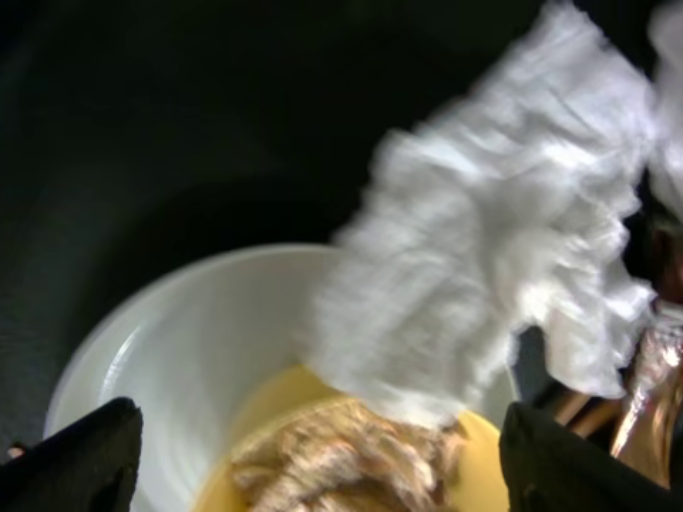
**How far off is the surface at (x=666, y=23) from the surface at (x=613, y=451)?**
Estimated: 6.6 inches.

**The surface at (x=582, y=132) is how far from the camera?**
Looks like 6.4 inches.

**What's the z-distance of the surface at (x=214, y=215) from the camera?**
6.5 inches, roughly.

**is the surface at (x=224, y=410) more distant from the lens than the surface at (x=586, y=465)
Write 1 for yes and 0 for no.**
1

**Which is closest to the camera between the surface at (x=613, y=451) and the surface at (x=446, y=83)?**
It's the surface at (x=446, y=83).

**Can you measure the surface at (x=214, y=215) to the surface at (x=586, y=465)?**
About 5.3 inches apart.

